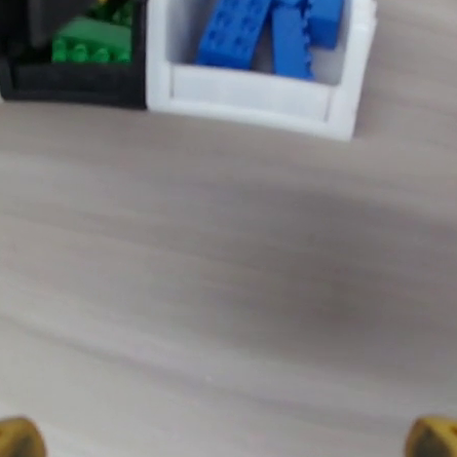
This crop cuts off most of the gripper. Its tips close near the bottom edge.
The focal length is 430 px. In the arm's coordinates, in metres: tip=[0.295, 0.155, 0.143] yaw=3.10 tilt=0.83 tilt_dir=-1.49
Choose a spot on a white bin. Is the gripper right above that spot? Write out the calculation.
White bin: at (254, 98)
Where the gripper would land: (266, 411)
Offset right in the picture ~ 0.000 m
Offset up in the picture ~ 0.163 m
Picture right, in the arm's axes = (cos(yaw), sin(yaw)) = (cos(3.10), sin(3.10)) = (-0.999, 0.042)
Picture up, in the arm's axes = (-sin(yaw), cos(yaw)) = (-0.042, -0.999)
Move = offset right * picture right + offset up * picture up = 0.000 * (-0.999, 0.042) + 0.163 * (-0.042, -0.999) = (-0.007, -0.163) m
Target = tip + move = (0.295, 0.155) + (-0.007, -0.163) = (0.288, -0.008) m
Length of the move = sqrt((-0.007)**2 + (-0.163)**2) = 0.163 m
Lined up (within 0.02 m)? 0.163 >= 0.02, so no
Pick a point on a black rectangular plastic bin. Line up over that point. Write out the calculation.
Black rectangular plastic bin: at (29, 78)
Where the gripper would land: (266, 411)
Offset right in the picture ~ -0.150 m
Offset up in the picture ~ 0.202 m
Picture right, in the arm's axes = (cos(yaw), sin(yaw)) = (cos(3.10), sin(3.10)) = (-0.999, 0.042)
Picture up, in the arm's axes = (-sin(yaw), cos(yaw)) = (-0.042, -0.999)
Move = offset right * picture right + offset up * picture up = -0.150 * (-0.999, 0.042) + 0.202 * (-0.042, -0.999) = (0.141, -0.208) m
Target = tip + move = (0.295, 0.155) + (0.141, -0.208) = (0.436, -0.053) m
Length of the move = sqrt(0.141**2 + (-0.208)**2) = 0.251 m
Lined up to begin with (within 0.02 m)? 0.251 >= 0.02, so no
